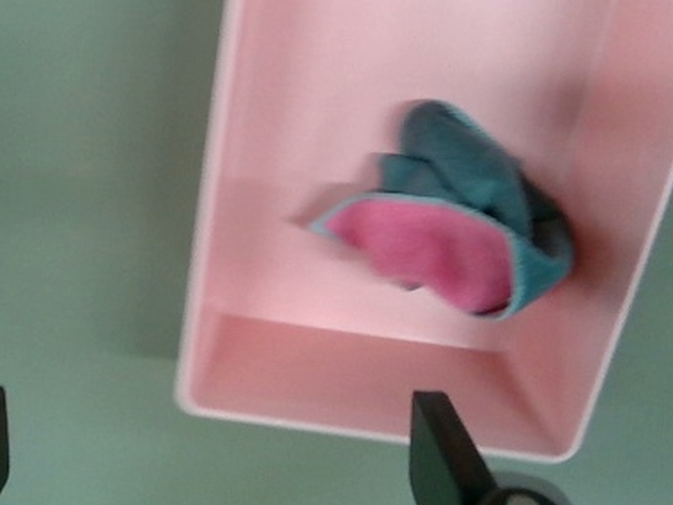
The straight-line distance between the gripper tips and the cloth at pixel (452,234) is 0.275 m.
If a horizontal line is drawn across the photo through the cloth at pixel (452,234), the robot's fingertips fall below it.
